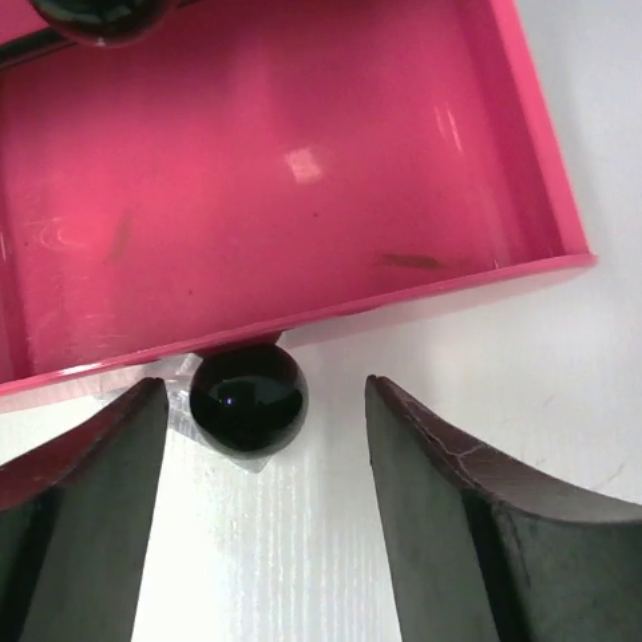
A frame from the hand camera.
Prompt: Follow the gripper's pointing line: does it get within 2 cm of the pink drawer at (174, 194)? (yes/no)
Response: No

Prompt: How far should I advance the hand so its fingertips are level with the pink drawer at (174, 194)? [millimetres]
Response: Approximately 62 mm

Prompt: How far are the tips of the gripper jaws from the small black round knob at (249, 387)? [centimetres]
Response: Approximately 0.7 cm

